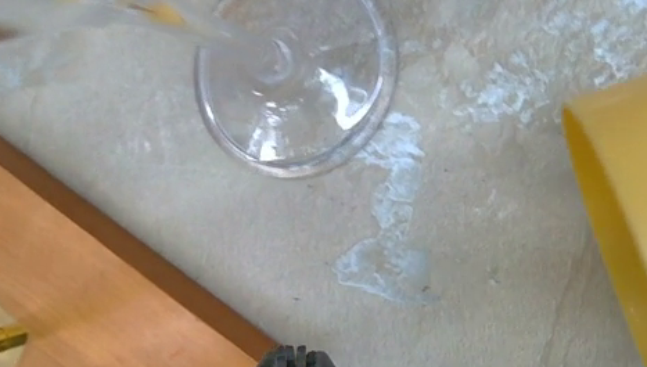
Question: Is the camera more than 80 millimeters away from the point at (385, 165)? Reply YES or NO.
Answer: YES

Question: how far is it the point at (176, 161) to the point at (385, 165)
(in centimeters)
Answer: 7.6 centimeters

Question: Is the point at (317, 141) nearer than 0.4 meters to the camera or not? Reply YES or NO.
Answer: YES

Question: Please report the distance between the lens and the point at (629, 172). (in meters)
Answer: 0.090 meters

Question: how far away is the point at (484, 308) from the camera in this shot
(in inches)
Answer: 6.9 inches

